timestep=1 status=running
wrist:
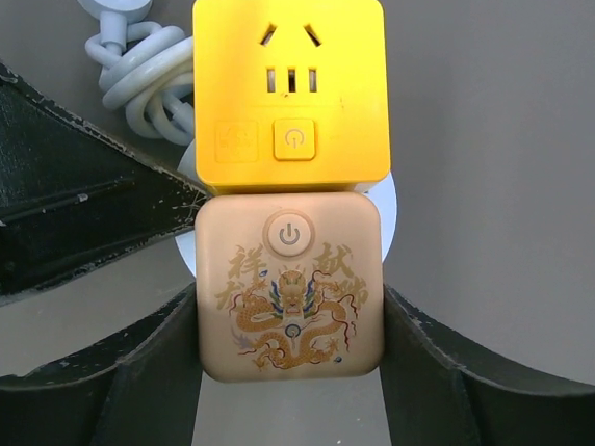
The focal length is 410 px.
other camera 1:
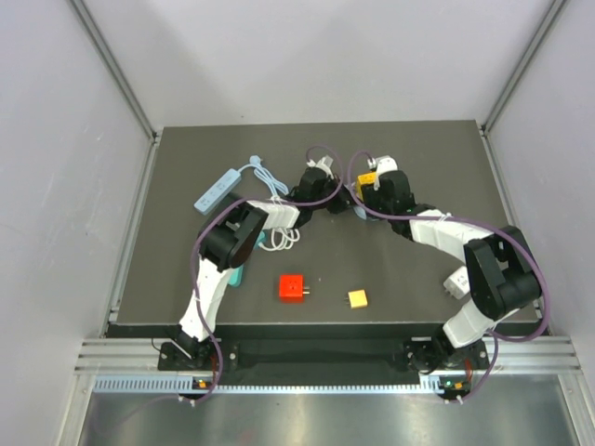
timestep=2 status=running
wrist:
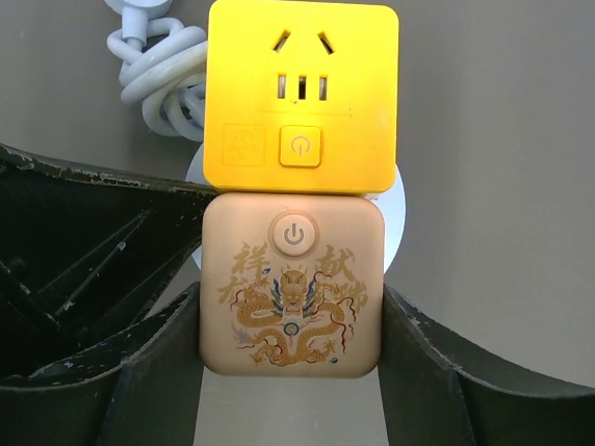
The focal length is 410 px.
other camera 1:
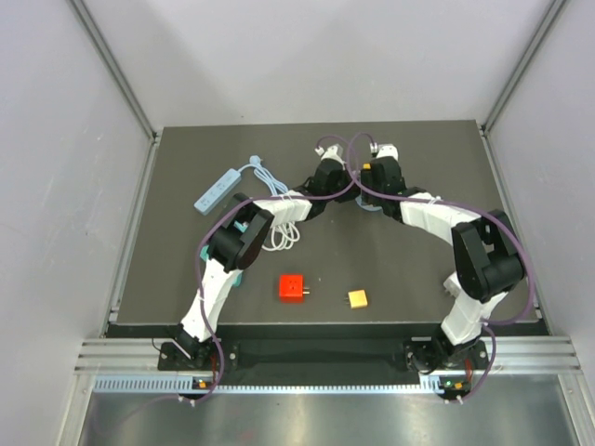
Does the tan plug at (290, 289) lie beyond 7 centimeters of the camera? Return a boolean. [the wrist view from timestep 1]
True
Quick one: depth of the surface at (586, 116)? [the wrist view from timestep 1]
22.5 centimeters.
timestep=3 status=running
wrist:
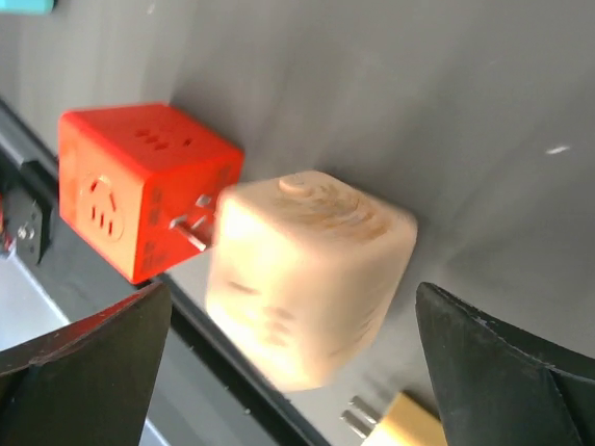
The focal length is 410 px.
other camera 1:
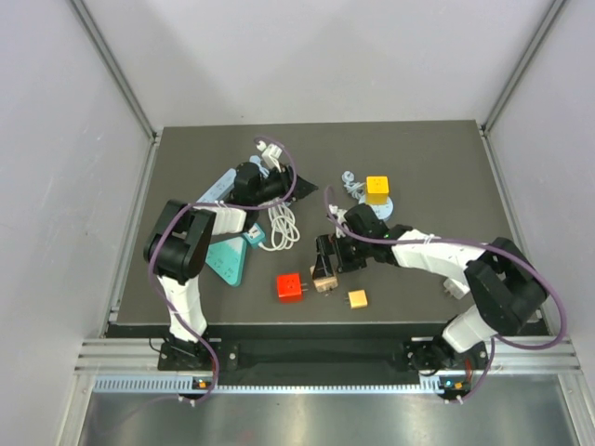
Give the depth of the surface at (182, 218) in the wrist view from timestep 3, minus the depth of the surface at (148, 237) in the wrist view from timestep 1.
3.9 centimeters.
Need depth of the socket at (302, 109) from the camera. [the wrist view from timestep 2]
12.4 centimeters.
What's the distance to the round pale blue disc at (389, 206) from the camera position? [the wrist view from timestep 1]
18.5 centimeters.
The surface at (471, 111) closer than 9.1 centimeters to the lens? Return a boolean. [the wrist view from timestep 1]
False
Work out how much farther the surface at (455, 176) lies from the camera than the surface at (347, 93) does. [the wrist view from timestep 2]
9.0 centimeters.
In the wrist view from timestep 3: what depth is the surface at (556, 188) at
13.2 centimeters.
